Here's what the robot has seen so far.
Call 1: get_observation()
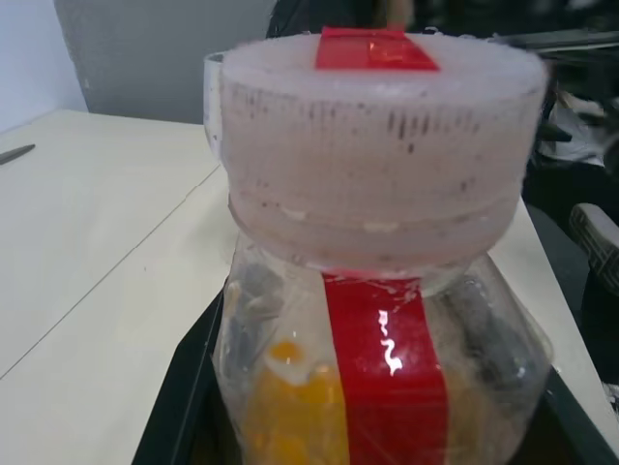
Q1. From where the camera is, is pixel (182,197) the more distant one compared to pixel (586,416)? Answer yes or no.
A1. yes

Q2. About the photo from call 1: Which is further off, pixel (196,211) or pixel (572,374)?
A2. Farther: pixel (196,211)

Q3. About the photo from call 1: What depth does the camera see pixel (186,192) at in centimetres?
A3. 49 cm, roughly.

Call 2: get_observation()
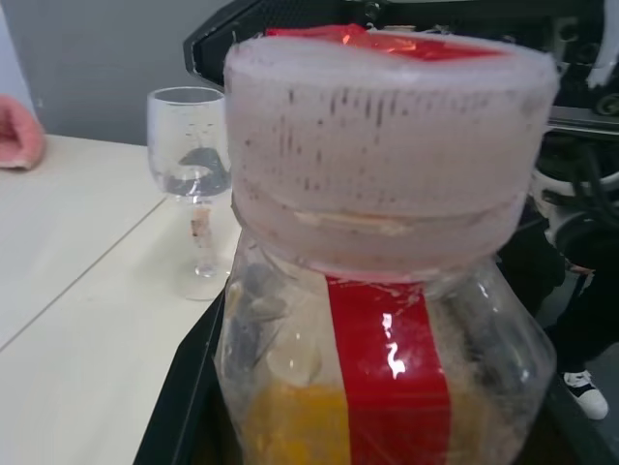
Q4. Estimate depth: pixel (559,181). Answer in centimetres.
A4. Approximately 23 cm.

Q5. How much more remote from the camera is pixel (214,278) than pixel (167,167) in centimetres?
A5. 8 cm farther.

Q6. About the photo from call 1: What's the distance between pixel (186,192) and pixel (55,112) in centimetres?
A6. 47 cm or so.

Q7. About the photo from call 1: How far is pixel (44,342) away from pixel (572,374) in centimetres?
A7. 39 cm or so.

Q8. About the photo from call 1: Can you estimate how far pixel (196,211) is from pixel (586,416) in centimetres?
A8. About 43 cm apart.

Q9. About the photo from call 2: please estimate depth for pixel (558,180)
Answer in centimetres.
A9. Approximately 23 cm.

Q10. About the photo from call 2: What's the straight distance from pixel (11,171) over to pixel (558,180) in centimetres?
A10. Straight line: 67 cm.

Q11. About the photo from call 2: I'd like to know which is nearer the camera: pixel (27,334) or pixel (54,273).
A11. pixel (27,334)

